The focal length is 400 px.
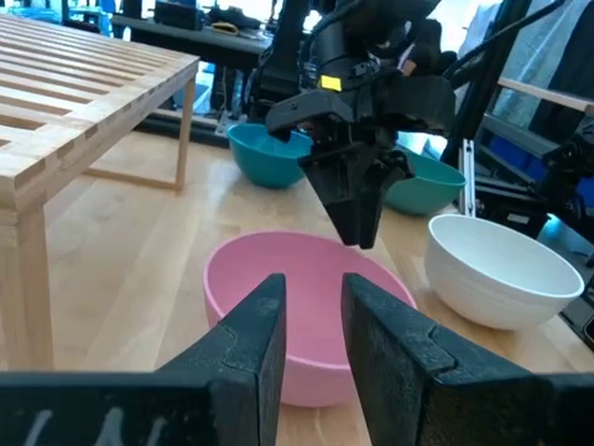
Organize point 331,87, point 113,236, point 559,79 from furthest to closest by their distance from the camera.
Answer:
point 559,79, point 113,236, point 331,87

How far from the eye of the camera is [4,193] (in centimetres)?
11.7

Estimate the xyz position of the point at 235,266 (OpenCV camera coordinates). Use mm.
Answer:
(-47, 34, 306)

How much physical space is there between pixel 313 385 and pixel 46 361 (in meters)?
0.14

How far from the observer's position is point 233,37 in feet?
3.52

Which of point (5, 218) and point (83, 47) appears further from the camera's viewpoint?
point (83, 47)

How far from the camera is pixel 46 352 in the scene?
0.16 metres

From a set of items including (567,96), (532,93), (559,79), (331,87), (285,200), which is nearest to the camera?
(331,87)

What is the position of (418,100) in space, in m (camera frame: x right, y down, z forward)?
(0.091, -0.091, 0.303)

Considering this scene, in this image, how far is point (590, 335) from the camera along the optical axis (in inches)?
16.62

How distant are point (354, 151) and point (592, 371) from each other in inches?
12.55

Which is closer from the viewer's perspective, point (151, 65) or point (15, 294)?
point (15, 294)

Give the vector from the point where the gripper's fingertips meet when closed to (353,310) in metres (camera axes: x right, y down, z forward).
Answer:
(0.007, 0.000, -0.018)

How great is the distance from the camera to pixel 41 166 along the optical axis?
134 millimetres

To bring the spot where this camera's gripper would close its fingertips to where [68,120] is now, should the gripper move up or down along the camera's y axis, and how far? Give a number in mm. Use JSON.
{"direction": "up", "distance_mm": 66}

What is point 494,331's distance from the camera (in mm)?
406

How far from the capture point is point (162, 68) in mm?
344

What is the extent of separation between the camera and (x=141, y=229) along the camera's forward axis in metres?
0.42

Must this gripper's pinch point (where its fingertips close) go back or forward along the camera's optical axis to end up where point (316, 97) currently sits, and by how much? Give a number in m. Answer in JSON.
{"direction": "forward", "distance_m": 0.154}

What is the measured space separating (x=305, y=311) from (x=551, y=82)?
390.5 cm

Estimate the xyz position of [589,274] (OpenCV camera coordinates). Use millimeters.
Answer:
(2021, 356, 2824)

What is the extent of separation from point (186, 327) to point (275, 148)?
1.314 feet

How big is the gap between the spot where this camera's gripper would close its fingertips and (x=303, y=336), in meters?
0.23

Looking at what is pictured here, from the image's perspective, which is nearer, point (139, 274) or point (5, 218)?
point (5, 218)

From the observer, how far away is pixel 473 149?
2.414 feet

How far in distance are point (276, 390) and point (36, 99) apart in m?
0.19

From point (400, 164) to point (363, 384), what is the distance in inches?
12.58
